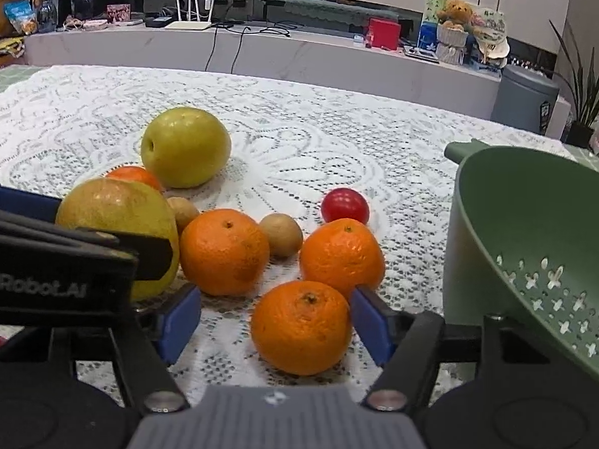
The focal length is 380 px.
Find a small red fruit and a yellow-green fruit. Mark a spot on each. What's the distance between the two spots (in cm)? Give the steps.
Small red fruit: at (343, 202), depth ≈ 24.1 cm
Yellow-green fruit: at (185, 145), depth ≈ 24.5 cm
Gap in the image plane ≈ 10.9 cm
Depth gap = 24.5 - 24.1 = 0.4 cm
Straight-line distance = sqrt(gap in the image plane^2 + depth gap^2) = sqrt(10.9^2 + 0.4^2) = 10.9 cm
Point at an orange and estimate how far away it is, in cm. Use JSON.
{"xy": [301, 321], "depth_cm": 14.6}
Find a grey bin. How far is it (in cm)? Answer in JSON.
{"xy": [526, 97], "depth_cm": 114.1}
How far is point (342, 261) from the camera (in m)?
0.181
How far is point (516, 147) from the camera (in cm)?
19.5
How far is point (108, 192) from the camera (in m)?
0.165
